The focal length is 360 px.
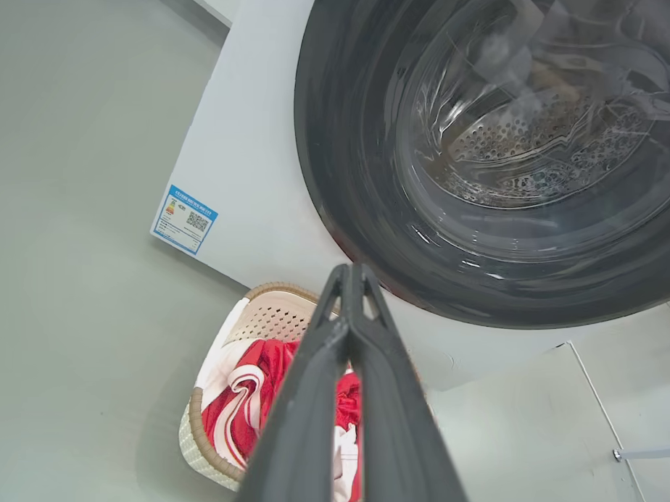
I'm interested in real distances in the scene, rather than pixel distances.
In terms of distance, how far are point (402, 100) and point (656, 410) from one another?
1.79 meters

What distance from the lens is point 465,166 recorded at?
41.3cm

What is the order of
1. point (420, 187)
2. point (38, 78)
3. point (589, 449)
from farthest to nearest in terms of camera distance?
1. point (589, 449)
2. point (38, 78)
3. point (420, 187)

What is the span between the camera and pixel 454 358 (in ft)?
1.99

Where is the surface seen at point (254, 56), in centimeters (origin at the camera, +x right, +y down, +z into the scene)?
(-8.0, -19.5, 35.9)

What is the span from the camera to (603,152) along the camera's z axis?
14.36 inches

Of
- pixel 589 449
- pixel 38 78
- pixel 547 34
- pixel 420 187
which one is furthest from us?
pixel 589 449

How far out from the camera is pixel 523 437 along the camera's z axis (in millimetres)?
854

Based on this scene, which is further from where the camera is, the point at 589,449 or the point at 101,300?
the point at 589,449

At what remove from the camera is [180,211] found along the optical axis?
501 millimetres

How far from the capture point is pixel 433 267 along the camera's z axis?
44.5cm

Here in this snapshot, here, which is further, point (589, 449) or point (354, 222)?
point (589, 449)

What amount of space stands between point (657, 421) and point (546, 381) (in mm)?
743

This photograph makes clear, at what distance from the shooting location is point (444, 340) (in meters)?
0.57

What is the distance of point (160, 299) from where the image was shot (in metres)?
0.53

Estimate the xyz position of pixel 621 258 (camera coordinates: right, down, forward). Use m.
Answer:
(0.337, 0.008, 0.397)

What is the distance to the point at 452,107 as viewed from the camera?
0.37m

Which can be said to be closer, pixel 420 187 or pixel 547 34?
pixel 547 34

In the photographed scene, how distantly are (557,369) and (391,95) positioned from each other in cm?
114.4

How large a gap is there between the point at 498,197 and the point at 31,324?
588 millimetres

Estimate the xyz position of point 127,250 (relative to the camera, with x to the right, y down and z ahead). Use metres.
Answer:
(-0.315, -0.001, 0.548)

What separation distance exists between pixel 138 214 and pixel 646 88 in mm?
679

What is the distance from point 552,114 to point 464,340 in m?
0.36
